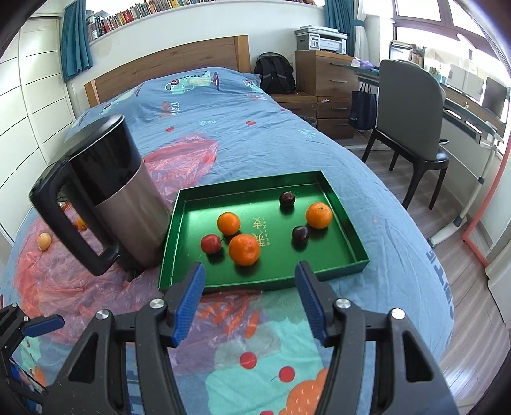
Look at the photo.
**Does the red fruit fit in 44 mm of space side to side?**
yes

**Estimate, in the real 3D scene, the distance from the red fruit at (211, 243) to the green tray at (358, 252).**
226 mm

